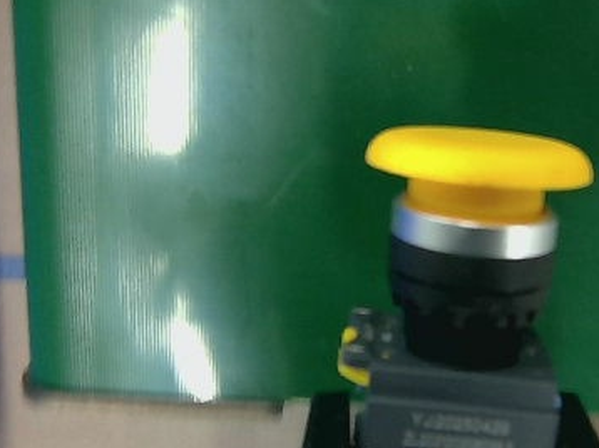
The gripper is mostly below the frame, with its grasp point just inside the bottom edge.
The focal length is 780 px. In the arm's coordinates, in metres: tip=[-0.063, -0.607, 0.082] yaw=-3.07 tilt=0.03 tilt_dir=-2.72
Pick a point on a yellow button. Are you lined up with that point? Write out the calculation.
Yellow button: pixel (477, 238)
Where the gripper would land: (434, 334)
Gap right in the picture ≈ 0.002 m
Gap up in the picture ≈ 0.046 m
Picture right, in the arm's axes = (cos(yaw), sin(yaw)) = (cos(-3.07), sin(-3.07)) = (-0.997, -0.072)
Picture up, in the arm's axes = (-sin(yaw), cos(yaw)) = (0.072, -0.997)
Move = gap right * picture right + gap up * picture up = 0.002 * (-0.997, -0.072) + 0.046 * (0.072, -0.997) = (0.001, -0.046) m
Goal = tip + move = (-0.063, -0.607) + (0.001, -0.046) = (-0.062, -0.653) m
Length of the move = sqrt(0.001^2 + (-0.046)^2) = 0.046 m
Lined up (within 0.02 m)? 0.046 >= 0.02, so no
